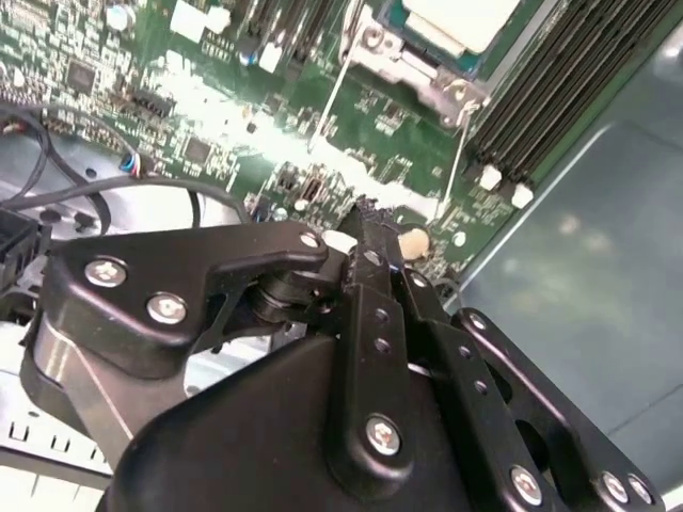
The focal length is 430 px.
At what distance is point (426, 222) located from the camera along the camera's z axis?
0.767 ft

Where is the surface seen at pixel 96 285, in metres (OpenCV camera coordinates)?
(-0.038, 0.005, 0.066)

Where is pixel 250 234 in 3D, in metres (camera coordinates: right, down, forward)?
(-0.022, -0.005, 0.103)

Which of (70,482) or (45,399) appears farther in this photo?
(70,482)

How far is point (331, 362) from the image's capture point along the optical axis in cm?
8.1

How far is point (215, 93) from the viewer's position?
195mm

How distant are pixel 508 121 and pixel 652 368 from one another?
9.23 inches

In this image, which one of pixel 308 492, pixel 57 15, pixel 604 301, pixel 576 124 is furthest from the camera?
pixel 604 301

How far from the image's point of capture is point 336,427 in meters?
0.063

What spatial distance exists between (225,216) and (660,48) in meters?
0.227

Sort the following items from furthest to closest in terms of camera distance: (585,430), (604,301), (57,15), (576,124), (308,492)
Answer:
(604,301) → (576,124) → (57,15) → (585,430) → (308,492)

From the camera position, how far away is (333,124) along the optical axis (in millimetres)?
204

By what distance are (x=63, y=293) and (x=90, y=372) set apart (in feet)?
0.042

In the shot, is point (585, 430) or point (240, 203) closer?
point (585, 430)

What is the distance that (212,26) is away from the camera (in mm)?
162

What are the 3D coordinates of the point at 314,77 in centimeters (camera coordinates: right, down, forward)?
(-1.1, -8.0, 19.2)

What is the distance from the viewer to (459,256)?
0.246 meters

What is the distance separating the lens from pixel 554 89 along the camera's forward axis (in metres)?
0.195

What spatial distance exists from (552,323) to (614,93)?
0.135 m

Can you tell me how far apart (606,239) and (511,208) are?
0.060m

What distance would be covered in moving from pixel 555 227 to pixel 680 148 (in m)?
0.057

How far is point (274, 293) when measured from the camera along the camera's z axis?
10.8cm

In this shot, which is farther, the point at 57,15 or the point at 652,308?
the point at 652,308
